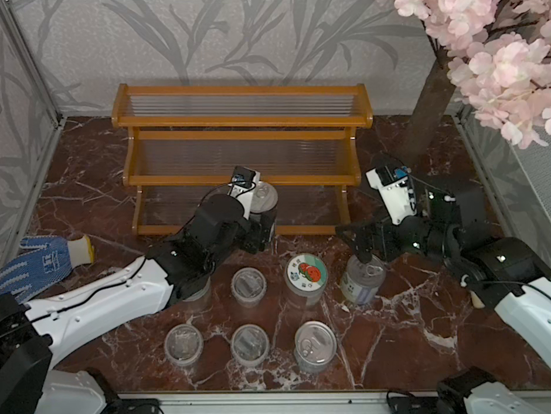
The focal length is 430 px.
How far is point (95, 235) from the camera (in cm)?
99.0
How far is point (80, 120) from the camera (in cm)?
124.2
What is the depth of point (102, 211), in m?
1.038
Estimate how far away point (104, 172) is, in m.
1.112
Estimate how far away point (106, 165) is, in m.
1.128
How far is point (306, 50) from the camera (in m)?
1.121
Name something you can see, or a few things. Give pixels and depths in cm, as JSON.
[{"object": "brown tree trunk", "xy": [421, 131], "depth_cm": 91.5}]
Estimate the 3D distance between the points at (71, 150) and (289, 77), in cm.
62.2
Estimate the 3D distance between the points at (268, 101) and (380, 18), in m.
0.355
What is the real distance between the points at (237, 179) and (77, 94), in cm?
72.7
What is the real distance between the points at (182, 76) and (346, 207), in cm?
55.4
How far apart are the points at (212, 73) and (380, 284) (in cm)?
67.3
